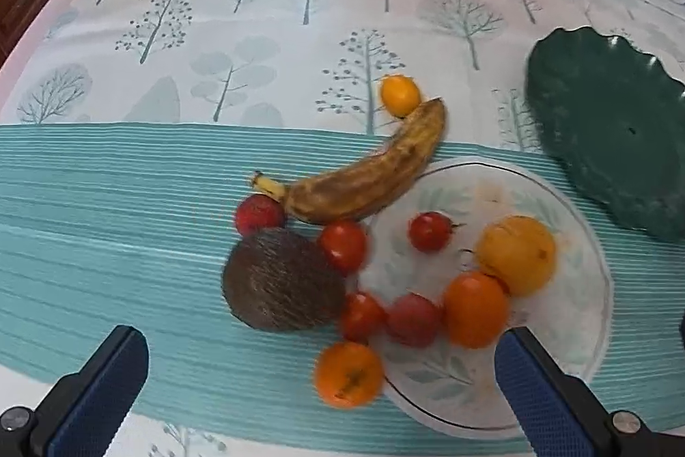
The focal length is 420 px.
In the real scene, the avocado near x=278, y=284 and the floral plate near x=442, y=386 are separated by 0.123m, point to point.
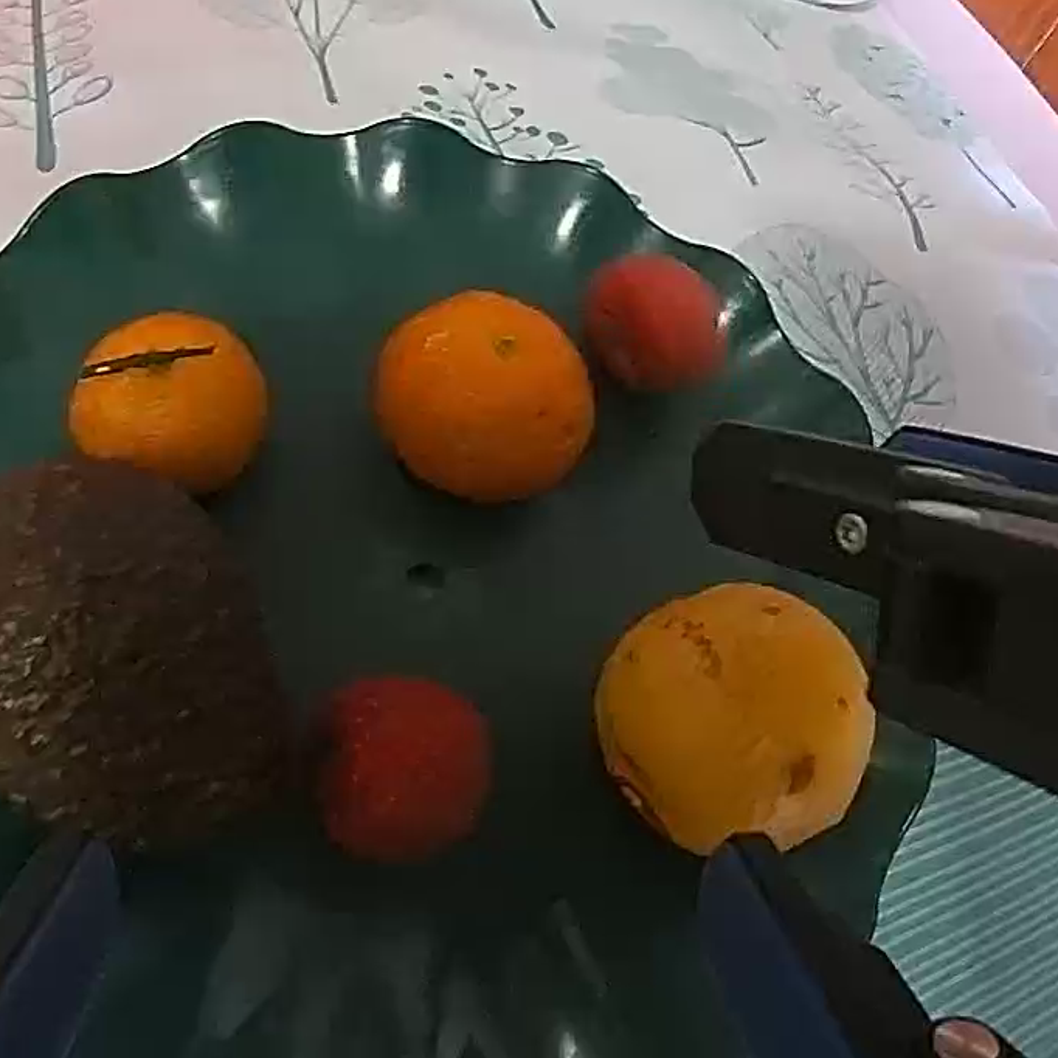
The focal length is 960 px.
In the real scene, the small dark red fruit near x=397, y=742 and the yellow fruit near x=732, y=714 are separated by 0.058m, point to point.
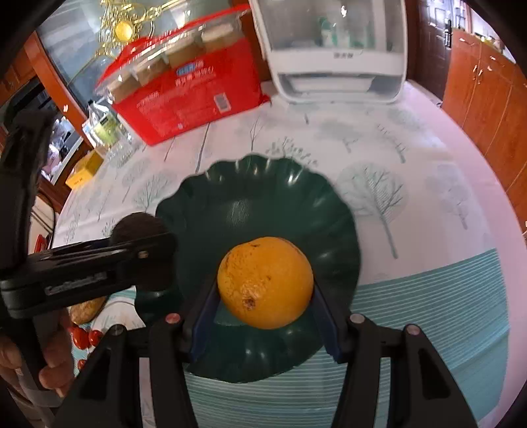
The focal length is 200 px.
In the real scene, the red package near x=183, y=79 and the dark green wavy plate near x=253, y=197 are separated by 0.257m, point to point.
